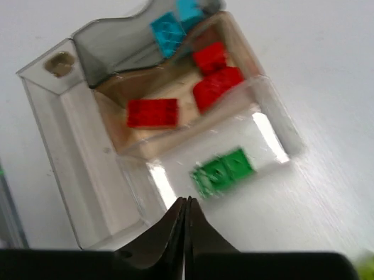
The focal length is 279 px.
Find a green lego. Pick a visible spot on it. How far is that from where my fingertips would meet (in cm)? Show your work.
Where the fingertips would meet: pixel (187, 204), depth ≈ 14.9 cm
Green lego: pixel (220, 171), depth ≈ 28.4 cm
Ahead = object depth − fingertip depth = 28.4 − 14.9 = 13.5 cm
Right of the fingertips ≈ 2.8 cm
Down from the fingertips ≈ -1.8 cm
Distance = √(ahead² + right² + down²) = √(13.5² + 2.8² + (-1.8)²) = 13.9 cm
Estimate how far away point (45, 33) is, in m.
0.407
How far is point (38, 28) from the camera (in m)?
0.412
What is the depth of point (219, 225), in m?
0.308
